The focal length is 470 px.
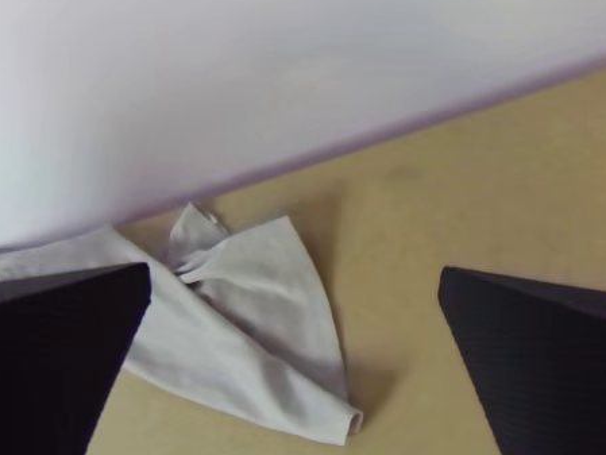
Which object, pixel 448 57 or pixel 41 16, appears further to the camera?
pixel 448 57

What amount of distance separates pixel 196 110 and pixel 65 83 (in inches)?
4.89

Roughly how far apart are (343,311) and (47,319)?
1.012 feet

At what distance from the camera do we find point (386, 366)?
1.078 ft

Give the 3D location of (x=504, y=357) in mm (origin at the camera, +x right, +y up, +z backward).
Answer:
(38, -26, -80)

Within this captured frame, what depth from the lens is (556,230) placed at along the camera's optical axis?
32.4 centimetres

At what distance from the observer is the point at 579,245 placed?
0.311 m

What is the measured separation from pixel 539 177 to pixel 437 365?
0.173 metres

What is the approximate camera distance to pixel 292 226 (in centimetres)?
41.9

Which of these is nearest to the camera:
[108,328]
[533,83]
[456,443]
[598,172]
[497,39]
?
[108,328]

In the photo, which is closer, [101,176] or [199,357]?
[199,357]

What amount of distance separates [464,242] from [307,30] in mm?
212

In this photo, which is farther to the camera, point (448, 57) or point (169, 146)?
point (169, 146)

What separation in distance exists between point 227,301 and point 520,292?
336 mm

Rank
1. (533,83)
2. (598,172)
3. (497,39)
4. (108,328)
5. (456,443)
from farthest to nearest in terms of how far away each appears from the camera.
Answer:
(533,83) → (497,39) → (598,172) → (456,443) → (108,328)

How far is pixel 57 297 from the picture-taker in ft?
0.233

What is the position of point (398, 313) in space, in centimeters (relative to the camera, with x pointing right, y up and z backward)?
(7.2, -6.7, -34.5)

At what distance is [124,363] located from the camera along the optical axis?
0.409m

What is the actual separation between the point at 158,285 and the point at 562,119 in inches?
15.57

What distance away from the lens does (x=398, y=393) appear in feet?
1.036

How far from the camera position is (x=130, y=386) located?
1.301ft

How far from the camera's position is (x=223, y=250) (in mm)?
383

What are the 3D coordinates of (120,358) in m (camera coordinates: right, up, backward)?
(-0.039, -0.029, -0.093)
